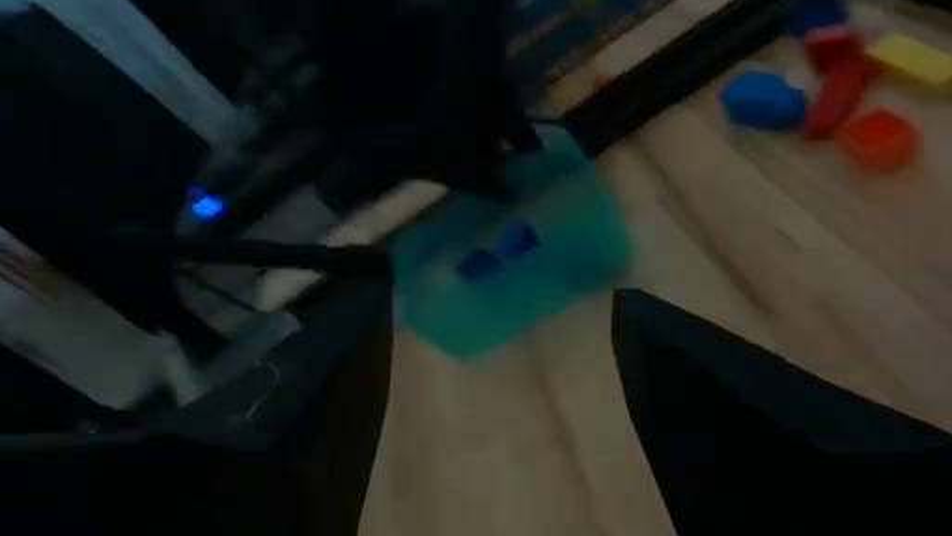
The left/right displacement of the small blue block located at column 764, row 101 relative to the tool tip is 22.5cm to the right.
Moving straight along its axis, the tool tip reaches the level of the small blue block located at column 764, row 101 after 35.7cm.
